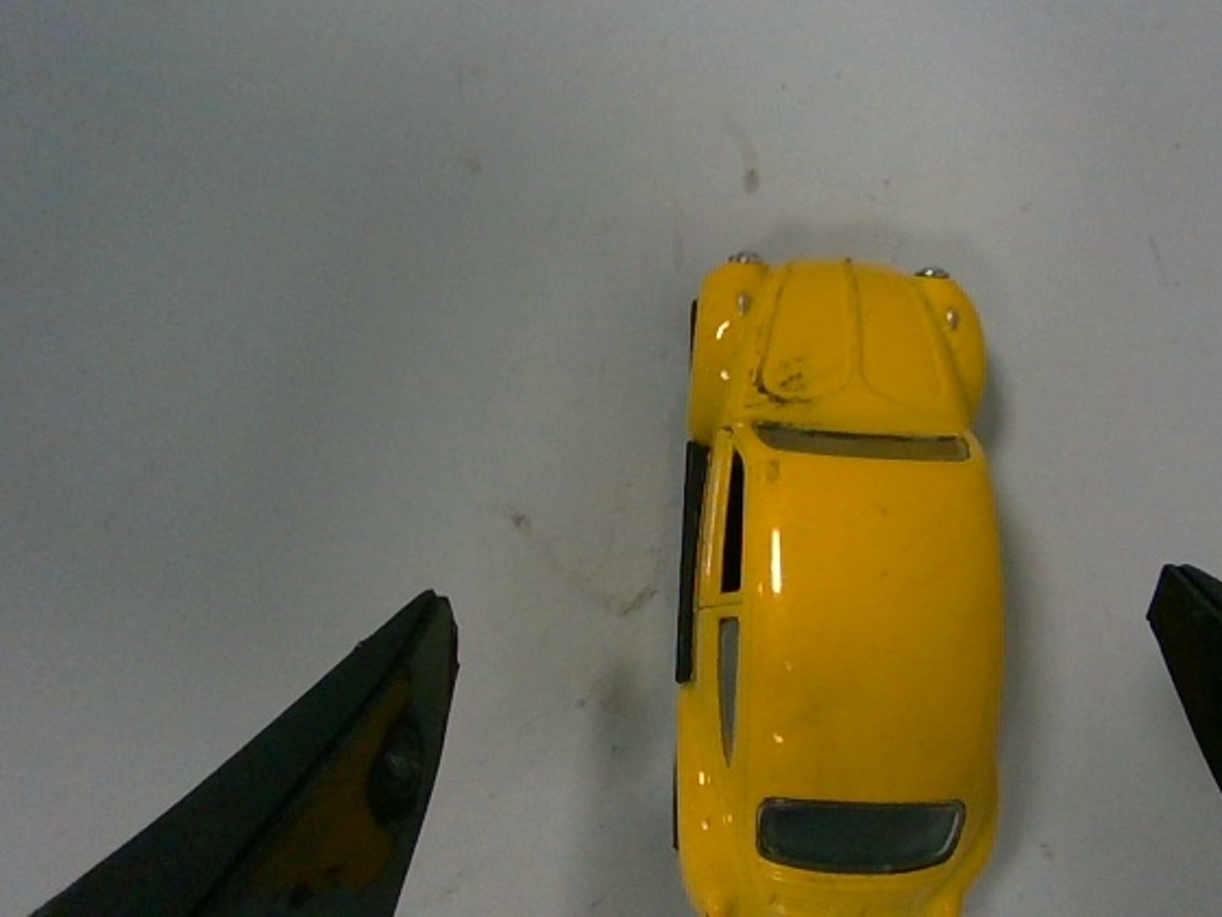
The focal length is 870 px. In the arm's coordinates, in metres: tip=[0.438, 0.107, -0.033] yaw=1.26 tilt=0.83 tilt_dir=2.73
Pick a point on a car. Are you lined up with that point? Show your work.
Car: pixel (839, 593)
Where the gripper would land, going straight down: (757, 602)
Offset right in the picture ≈ 0.010 m
Offset up in the picture ≈ 0.002 m
Picture right, in the arm's axes = (cos(yaw), sin(yaw)) = (cos(1.26), sin(1.26)) = (0.306, 0.952)
Picture up, in the arm's axes = (-sin(yaw), cos(yaw)) = (-0.952, 0.306)
Move = offset right × picture right + offset up × picture up = 0.010 × (0.306, 0.952) + 0.002 × (-0.952, 0.306) = (0.001, 0.010) m
New position = tip + move = (0.438, 0.107) + (0.001, 0.010) = (0.439, 0.117) m
Distance to move = √(0.001² + 0.010²) = 0.010 m
Lined up (within 0.02 m)? 0.010 < 0.02, so yes
